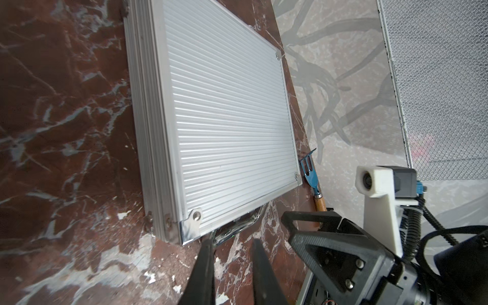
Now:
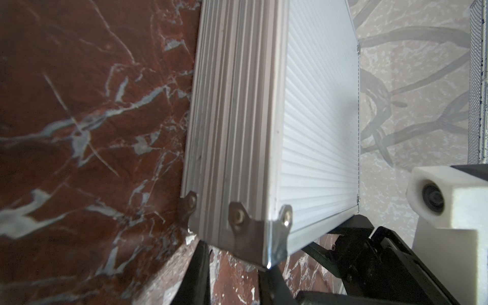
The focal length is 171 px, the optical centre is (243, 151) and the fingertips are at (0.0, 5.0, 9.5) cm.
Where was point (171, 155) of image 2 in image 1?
[97, 154]
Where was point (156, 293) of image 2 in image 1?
[93, 254]
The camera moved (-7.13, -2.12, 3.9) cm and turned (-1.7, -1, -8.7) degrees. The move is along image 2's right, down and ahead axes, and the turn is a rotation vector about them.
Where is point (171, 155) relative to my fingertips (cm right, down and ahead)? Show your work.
Match in image 1: (97, 154)
Lens distortion: small
Without the rotation = (97, 154) rotated by (1.7, 1, 8.7) degrees = (103, 127)
Shift in x = 103 - 171 = -68 px
Pixels from centre = 103 - 243 = -140 px
Depth = (focal length * move right - pixels from centre * move ahead) / shift = (171 * (-7.13) - (-140) * 3.9) / (-68) = (-1219.23 - (-546)) / (-68) = -673.23 / (-68) = 9.9 cm
Right of the camera = (x - centre x) * depth / focal length = (171 - 243) * 9.9 / 171 = -4.2 cm
Down from the camera = (y - centre y) * depth / focal length = (155 - 151) * 9.9 / 171 = 0.2 cm
From the fingertips = (right, down, depth) - fingertips = (-4.2, 0.2, 9.9) - (0.0, 5.0, 9.5) = (-4.2, -4.8, 0.4) cm
Is that point where the fingertips would close? no
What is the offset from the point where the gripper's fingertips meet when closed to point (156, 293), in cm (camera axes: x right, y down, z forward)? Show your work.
Match in image 1: (93, 254)
Lens distortion: small
Without the rotation = (93, 254) rotated by (1.7, 1, 8.7) degrees = (87, 223)
Shift in y = 223 - 293 = -70 px
Pixels from centre = 223 - 151 = 72 px
Depth = (focal length * move down - pixels from centre * move ahead) / shift = (171 * (-2.12) - 72 * 3.9) / (-70) = (-362.52 - 280.8) / (-70) = -643.32 / (-70) = 9.2 cm
Right of the camera: about -4.6 cm
Down from the camera: about 7.2 cm
From the fingertips = (right, down, depth) - fingertips = (-4.6, 7.2, 9.2) - (0.0, 5.0, 9.5) = (-4.6, 2.2, -0.3) cm
Is that point where the fingertips would close? maybe
